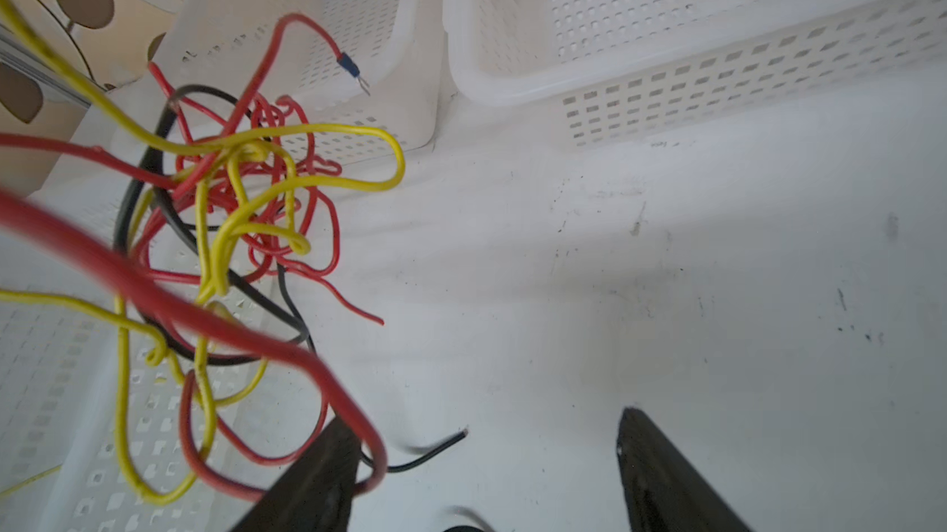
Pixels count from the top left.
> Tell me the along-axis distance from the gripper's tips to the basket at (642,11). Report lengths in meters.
Roughly 0.267 meters
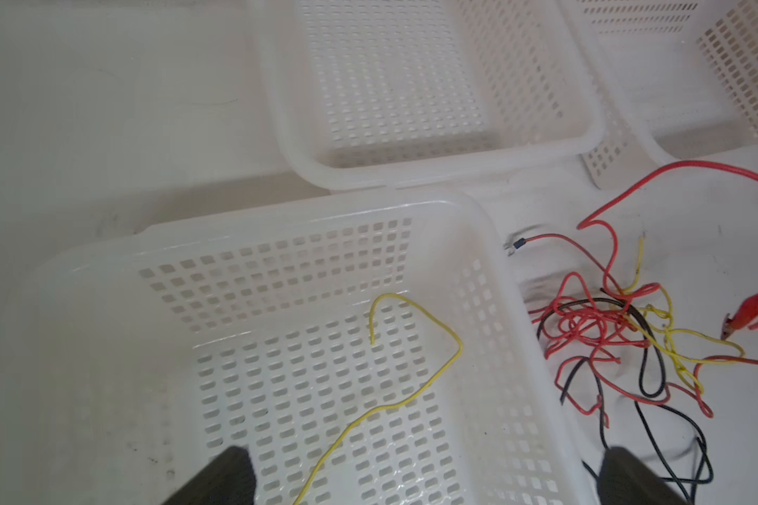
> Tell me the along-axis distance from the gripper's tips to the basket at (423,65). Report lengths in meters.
Roughly 0.394 meters
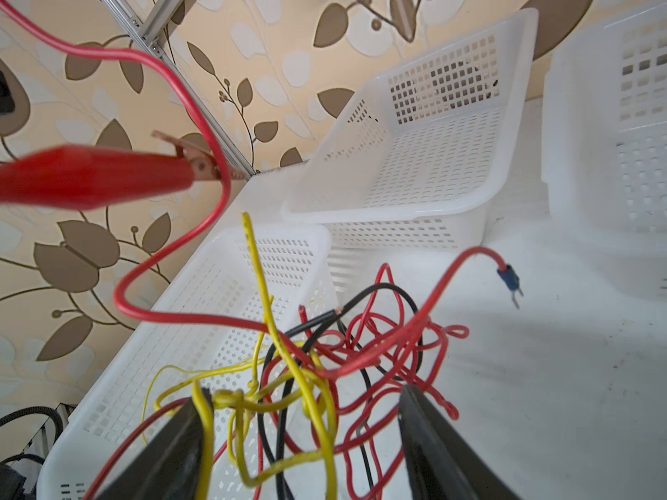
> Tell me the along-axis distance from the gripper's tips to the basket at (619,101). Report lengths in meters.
Roughly 0.245 meters
